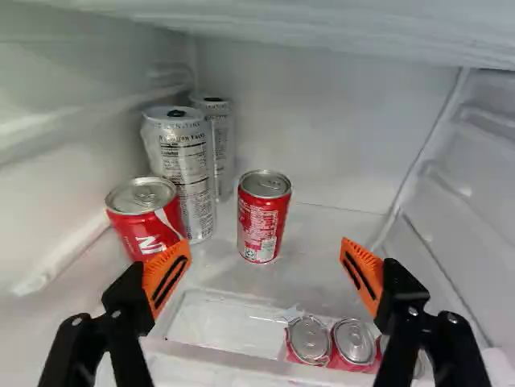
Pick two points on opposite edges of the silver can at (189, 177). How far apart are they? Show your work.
True size ≈ 16.3 cm
Edge pixels: (168, 106), (207, 238)
Apparent size = sqrt((207 - 168)^2 + (238 - 106)^2) = 138 px
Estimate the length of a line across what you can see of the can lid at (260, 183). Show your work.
True size ≈ 5.4 cm
Edge pixels: (239, 183), (290, 183)
Apparent size = 290 - 239 = 51 px
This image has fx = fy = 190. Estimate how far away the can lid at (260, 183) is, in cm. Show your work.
Depth = focal length * true size / apparent size = 190 * 5.4 / 51 = 20.1 cm
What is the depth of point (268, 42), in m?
0.241
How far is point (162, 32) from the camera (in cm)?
20.6
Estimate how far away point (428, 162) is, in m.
0.300
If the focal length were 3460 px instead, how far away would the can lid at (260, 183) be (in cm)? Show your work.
Depth = focal length * true size / apparent size = 3460 * 5.4 / 51 = 366.4 cm
